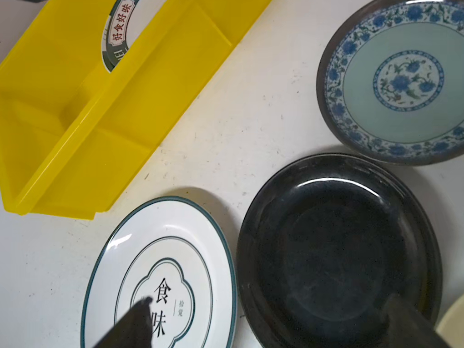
**Question:** Camera-to-round black plate at (332, 249) range?
**Answer:** 23.8 cm.

**Question:** gripper has to go left to reach the round black plate at (332, 249)? Yes or no?
**Answer:** No.

